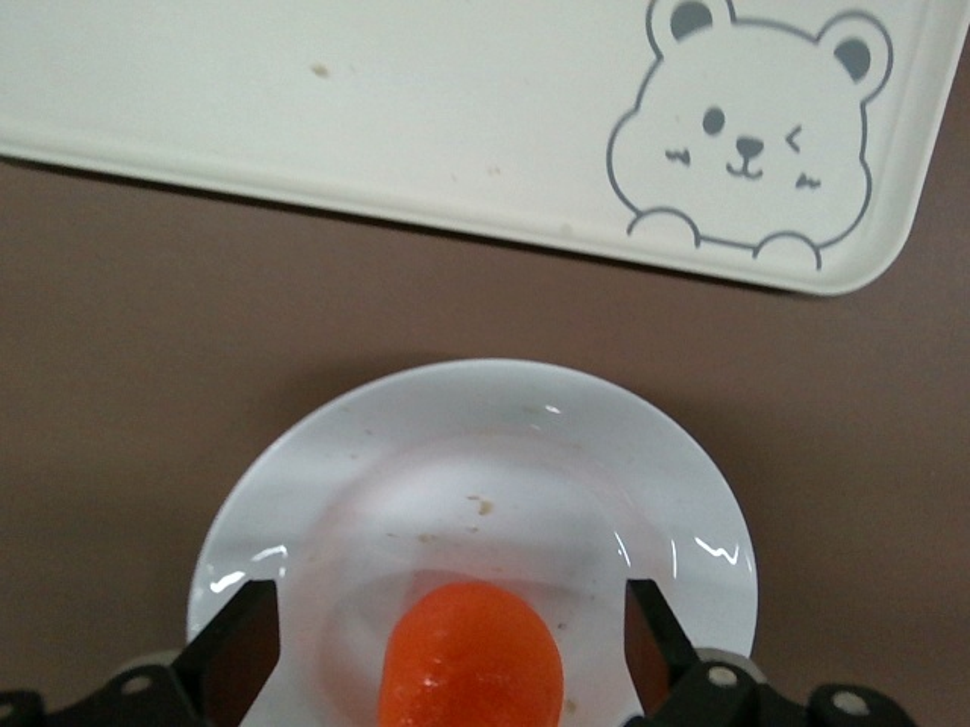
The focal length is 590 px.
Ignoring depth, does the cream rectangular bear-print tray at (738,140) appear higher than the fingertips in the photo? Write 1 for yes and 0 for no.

1.

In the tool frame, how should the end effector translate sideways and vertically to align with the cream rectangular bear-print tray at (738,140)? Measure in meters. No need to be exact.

Go 0.11 meters to the right and 0.15 meters up.

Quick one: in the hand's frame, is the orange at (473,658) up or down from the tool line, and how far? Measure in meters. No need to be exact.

In the gripper's own frame, the vertical correction needed to align with the orange at (473,658) is 0.04 meters down.

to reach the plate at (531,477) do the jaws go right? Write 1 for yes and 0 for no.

1

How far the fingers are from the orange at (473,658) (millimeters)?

44 millimeters from the fingertips.

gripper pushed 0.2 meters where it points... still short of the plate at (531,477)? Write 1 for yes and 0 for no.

0

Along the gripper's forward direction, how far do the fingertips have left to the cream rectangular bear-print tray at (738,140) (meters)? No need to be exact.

0.08 meters in the pointing direction.

